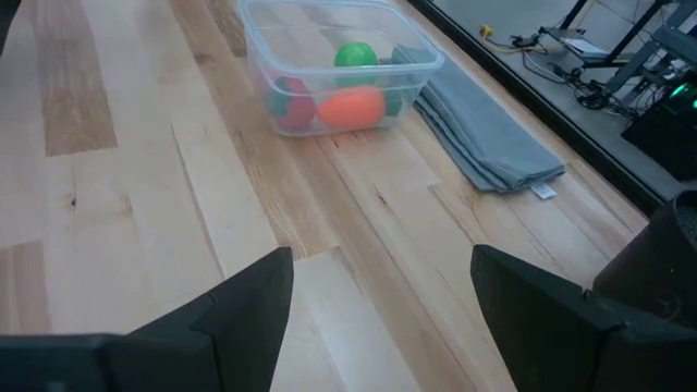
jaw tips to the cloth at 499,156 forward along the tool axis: 278 millimetres.
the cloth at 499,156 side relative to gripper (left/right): Right.
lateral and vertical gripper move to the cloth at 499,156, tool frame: 150 millimetres right, 35 millimetres down.
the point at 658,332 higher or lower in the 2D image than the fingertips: Lower.
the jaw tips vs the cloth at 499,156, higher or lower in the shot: Lower.
